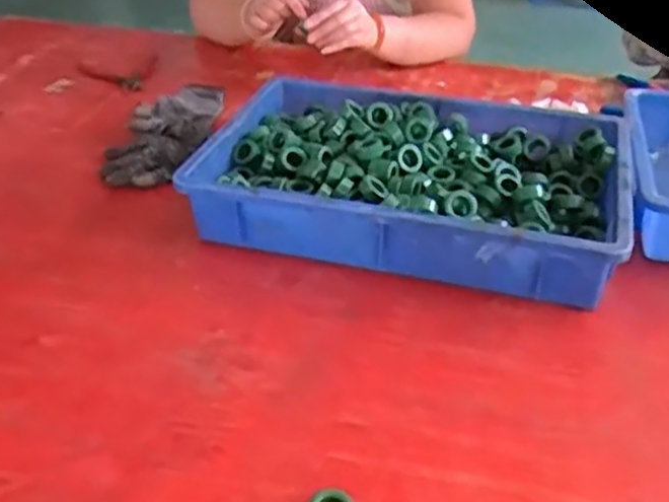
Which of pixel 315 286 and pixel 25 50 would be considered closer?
pixel 315 286

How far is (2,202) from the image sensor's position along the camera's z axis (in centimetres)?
88.1

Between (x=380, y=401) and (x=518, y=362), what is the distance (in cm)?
13.0

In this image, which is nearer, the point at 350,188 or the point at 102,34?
the point at 350,188

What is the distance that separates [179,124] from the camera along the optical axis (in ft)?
3.23

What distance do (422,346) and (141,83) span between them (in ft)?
2.28

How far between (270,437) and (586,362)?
10.86 inches

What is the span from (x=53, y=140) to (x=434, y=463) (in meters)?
0.72

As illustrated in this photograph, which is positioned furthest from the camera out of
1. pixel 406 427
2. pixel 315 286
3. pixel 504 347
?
pixel 315 286

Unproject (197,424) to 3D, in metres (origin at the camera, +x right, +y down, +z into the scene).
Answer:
(-0.106, 0.134, 0.587)

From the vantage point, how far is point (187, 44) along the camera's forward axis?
1.27 metres

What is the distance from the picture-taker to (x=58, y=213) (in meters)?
0.86

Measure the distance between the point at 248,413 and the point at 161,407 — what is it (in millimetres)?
69

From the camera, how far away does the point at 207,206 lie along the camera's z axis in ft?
2.49

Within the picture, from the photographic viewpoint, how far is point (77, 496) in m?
0.52

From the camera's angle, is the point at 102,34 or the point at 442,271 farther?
the point at 102,34

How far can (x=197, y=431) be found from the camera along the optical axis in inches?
22.89

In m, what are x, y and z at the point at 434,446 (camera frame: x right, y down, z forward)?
(0.075, 0.147, 0.570)

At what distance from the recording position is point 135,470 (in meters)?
0.55

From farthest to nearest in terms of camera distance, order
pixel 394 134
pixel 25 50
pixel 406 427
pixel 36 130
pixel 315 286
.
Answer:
1. pixel 25 50
2. pixel 36 130
3. pixel 394 134
4. pixel 315 286
5. pixel 406 427

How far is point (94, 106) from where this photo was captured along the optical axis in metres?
1.11

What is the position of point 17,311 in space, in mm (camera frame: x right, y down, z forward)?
(-287, 55, 686)

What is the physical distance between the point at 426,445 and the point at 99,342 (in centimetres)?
29.5
